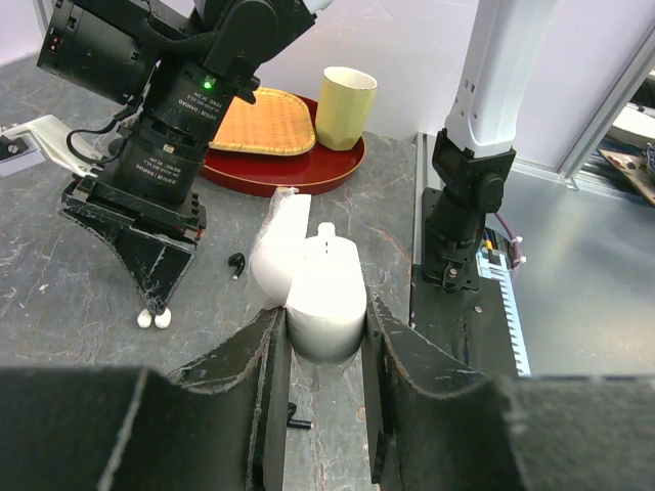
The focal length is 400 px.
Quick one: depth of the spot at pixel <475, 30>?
37.1 cm
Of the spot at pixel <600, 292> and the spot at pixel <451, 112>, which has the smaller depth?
the spot at pixel <451, 112>
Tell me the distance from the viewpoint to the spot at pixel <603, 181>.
78.6 cm
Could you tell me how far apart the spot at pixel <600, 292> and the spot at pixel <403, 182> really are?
31.2 cm
